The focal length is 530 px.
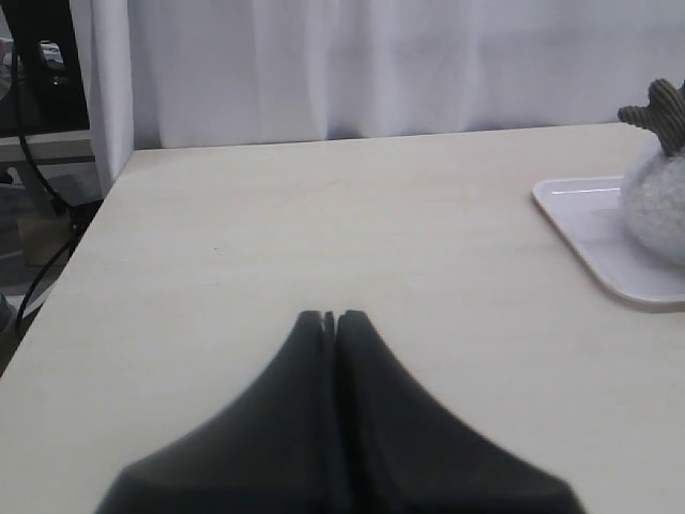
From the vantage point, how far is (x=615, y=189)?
0.556 metres

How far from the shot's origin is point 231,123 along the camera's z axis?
0.679m

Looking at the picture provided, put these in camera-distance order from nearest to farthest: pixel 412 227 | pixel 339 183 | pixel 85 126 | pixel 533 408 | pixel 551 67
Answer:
pixel 533 408
pixel 412 227
pixel 339 183
pixel 551 67
pixel 85 126

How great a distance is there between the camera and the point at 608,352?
36.7cm

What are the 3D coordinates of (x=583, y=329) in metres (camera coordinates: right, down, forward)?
(0.177, 0.070, 0.387)

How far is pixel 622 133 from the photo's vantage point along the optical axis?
68.7cm

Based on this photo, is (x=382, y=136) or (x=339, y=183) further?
(x=382, y=136)

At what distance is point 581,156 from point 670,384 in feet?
1.162

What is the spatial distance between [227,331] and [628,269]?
330 mm

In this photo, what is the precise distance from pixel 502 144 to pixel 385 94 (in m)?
0.160

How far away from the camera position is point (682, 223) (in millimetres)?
405

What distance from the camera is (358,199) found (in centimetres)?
56.1

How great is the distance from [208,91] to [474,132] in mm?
349

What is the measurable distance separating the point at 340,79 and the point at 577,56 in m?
0.301

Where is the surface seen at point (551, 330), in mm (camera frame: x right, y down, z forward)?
(154, 71, 387)

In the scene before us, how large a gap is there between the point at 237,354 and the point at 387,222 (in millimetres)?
212

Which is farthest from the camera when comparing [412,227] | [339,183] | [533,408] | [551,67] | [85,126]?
[85,126]

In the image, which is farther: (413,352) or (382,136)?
(382,136)

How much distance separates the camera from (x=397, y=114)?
2.264 feet

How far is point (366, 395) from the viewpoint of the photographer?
0.262ft

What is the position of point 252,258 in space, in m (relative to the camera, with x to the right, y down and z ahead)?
(-0.080, 0.023, 0.475)

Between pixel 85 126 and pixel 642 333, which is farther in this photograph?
pixel 85 126

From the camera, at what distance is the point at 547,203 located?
523mm
